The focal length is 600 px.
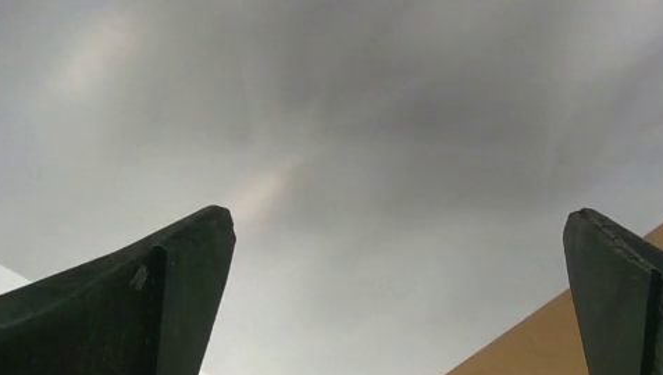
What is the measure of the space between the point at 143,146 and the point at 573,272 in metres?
0.125

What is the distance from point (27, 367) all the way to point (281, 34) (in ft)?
0.325

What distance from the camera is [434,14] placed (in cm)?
14.3

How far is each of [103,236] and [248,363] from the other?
71 millimetres

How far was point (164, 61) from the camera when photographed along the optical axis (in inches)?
6.57

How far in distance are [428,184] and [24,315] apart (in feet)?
0.362

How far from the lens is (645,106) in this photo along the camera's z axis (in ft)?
0.478

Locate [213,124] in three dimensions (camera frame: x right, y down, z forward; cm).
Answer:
(-3.2, -1.8, 17.5)

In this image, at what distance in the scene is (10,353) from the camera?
7.8cm

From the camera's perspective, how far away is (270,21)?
15.4 cm

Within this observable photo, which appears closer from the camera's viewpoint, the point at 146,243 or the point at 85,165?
the point at 146,243

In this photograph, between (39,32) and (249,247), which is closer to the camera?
(39,32)

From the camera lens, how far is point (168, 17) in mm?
159

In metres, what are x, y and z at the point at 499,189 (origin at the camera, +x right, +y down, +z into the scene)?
(0.049, 0.001, 0.169)

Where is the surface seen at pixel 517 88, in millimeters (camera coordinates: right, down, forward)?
(48, -26, 150)

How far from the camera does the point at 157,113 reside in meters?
0.177

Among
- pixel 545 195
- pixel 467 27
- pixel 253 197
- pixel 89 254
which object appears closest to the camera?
pixel 467 27

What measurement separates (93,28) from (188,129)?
0.035m

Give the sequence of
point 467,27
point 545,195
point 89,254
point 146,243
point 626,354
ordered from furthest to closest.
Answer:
point 89,254 → point 545,195 → point 467,27 → point 146,243 → point 626,354

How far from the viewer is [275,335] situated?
0.224 m

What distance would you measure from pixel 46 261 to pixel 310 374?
10.0 centimetres

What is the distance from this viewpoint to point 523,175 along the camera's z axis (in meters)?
0.165
